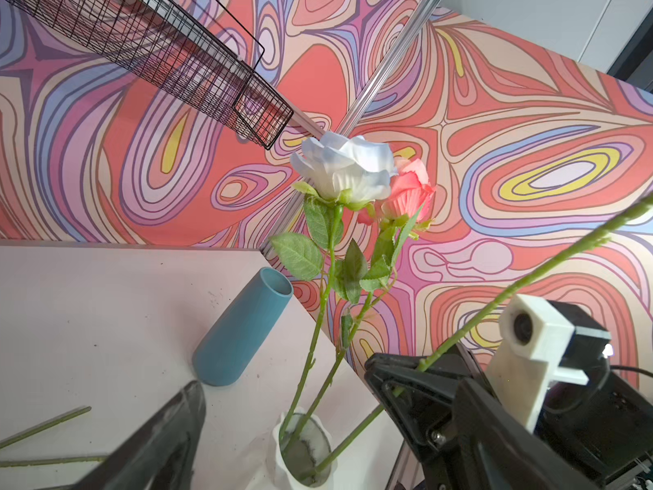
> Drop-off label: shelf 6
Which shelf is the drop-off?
Shelf 6
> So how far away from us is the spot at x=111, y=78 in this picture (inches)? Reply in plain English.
The spot at x=111, y=78 sits about 18.1 inches away.
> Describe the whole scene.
A white table holds a blue vase and a white vase with flower stems in it, including a white rose and a pink one. A black robot gripper with a white camera-like part holds a green stem at the right. Behind them is a colorful swirling psychedelic pattern, with a black wire basket at the top.
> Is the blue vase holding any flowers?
No, it's empty.
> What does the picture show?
Robot grippers are working around artificial-looking roses and two vases on a white table, against a brightly swirled backdrop.
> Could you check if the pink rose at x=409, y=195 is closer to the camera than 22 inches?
yes
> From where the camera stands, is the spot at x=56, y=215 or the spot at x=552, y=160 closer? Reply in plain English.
The spot at x=56, y=215, I think.
